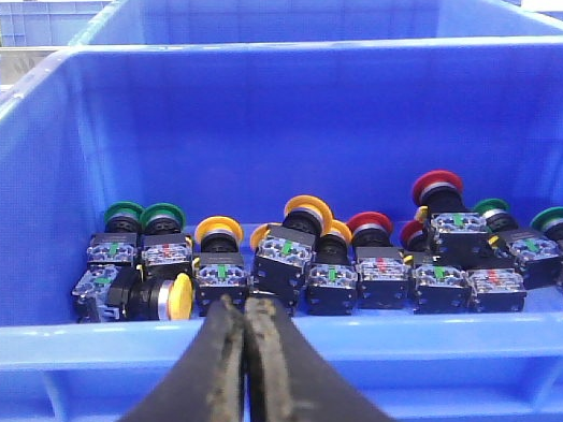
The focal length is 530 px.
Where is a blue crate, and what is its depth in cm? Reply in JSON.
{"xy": [390, 13], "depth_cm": 70.3}
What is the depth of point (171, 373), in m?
0.085
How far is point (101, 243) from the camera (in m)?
0.405
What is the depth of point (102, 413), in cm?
15.5
